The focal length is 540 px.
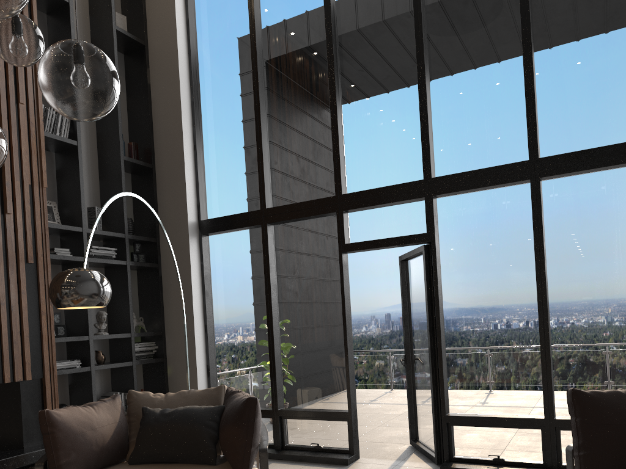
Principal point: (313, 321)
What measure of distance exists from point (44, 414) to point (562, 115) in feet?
14.2

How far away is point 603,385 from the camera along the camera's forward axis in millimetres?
4121

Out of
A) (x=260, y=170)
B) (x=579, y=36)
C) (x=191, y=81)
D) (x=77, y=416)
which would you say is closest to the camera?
(x=77, y=416)

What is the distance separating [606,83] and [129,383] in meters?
5.01

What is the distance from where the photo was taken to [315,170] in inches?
207

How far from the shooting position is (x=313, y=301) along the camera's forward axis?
5320 millimetres

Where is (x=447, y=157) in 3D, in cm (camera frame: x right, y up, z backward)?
(117, 142, -464)

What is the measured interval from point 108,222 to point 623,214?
476 cm

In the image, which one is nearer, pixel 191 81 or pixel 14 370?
pixel 14 370

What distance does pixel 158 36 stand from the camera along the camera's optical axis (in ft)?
19.2

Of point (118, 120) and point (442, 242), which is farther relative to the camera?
point (118, 120)

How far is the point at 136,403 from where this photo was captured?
13.3 feet

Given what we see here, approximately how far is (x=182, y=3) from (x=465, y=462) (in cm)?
554

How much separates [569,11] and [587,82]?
0.58 meters

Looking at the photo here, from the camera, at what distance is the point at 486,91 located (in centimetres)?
447

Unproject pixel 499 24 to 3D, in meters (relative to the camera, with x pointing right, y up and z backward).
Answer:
(1.54, 2.45, -4.41)

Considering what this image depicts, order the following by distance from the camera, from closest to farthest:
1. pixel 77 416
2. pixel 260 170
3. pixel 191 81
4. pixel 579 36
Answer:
1. pixel 77 416
2. pixel 579 36
3. pixel 260 170
4. pixel 191 81

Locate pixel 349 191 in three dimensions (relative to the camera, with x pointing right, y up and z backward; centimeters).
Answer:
(35, 124, -510)

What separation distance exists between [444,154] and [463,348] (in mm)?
1698

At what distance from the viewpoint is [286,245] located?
545 centimetres

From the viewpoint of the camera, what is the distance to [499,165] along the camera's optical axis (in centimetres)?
444

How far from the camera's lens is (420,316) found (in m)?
5.11
